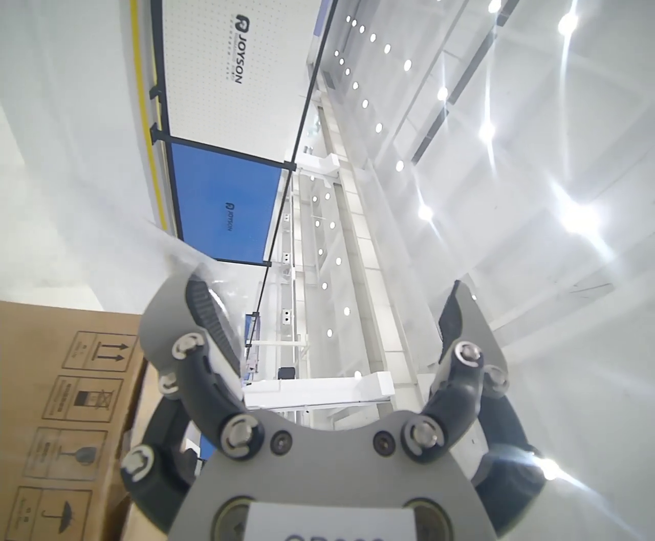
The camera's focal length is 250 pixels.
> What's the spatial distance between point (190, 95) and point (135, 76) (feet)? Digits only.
1.2
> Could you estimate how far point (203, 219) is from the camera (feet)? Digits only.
8.6
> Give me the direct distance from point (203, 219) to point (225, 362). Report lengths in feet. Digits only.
9.7
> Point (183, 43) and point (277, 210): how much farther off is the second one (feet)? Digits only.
4.1
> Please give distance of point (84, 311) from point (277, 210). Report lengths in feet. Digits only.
8.7
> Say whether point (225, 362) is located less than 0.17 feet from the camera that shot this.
no
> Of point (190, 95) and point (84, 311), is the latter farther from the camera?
no
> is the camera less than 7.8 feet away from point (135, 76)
yes
